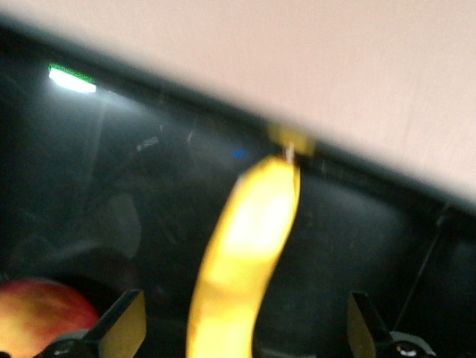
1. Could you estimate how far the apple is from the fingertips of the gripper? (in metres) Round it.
0.11
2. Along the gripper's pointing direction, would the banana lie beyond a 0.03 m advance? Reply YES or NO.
NO
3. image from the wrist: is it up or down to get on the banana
up
